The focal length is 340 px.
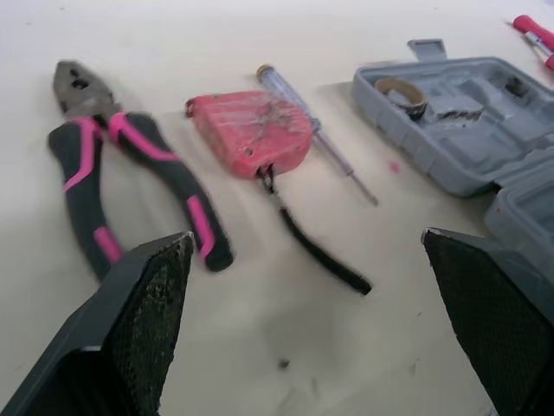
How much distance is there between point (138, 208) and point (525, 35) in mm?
577

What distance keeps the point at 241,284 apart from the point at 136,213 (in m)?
0.059

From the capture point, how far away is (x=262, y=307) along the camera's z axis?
0.458 feet

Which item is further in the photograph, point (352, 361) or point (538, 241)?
point (538, 241)

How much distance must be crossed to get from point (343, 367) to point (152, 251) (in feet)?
0.298

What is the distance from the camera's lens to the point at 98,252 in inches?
4.95

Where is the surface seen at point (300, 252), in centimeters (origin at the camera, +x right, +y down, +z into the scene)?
(1.0, 2.0, 16.1)

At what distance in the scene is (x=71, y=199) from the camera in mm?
135

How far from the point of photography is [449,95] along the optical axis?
284 millimetres

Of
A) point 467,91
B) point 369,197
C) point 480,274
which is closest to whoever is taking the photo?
point 480,274

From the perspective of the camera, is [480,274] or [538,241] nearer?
[480,274]

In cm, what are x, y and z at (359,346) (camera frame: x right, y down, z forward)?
(3.3, 5.5, 13.8)

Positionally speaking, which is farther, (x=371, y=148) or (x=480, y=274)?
(x=371, y=148)

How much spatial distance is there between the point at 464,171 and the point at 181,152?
162mm

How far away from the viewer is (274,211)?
0.175m

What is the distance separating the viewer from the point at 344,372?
13.0 centimetres

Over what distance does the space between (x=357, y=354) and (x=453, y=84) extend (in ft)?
0.871

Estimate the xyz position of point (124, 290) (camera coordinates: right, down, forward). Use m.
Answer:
(-0.030, 0.016, 0.065)

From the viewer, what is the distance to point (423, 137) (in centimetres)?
21.0

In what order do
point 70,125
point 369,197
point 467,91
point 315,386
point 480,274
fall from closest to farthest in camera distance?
1. point 480,274
2. point 315,386
3. point 70,125
4. point 369,197
5. point 467,91

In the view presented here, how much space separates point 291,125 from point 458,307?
139 mm

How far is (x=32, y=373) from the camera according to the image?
2.12 inches

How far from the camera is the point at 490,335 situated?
7.3 cm
